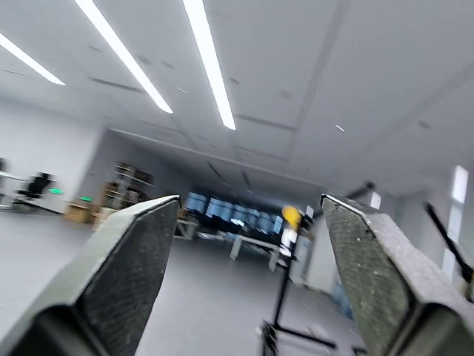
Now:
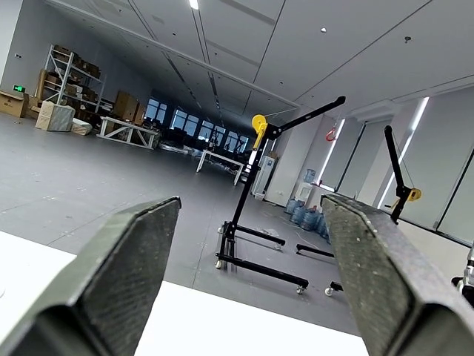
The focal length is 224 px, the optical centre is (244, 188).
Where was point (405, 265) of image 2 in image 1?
on the gripper
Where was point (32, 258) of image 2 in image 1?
out of view
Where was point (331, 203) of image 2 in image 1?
on the gripper
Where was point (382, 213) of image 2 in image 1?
on the gripper
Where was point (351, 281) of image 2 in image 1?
on the gripper
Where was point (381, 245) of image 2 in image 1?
on the gripper
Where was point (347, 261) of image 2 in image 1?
on the gripper
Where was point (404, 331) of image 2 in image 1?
on the gripper
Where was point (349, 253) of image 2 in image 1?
on the gripper
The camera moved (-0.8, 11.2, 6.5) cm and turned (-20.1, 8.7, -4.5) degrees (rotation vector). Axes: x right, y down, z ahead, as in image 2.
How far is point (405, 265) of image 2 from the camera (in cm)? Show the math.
In image 1: it moves with the camera, so can't triangulate
Depth by eye ≈ 5.5 cm
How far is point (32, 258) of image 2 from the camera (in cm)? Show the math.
In image 1: out of view, so can't triangulate
Depth by eye ≈ 35.7 cm
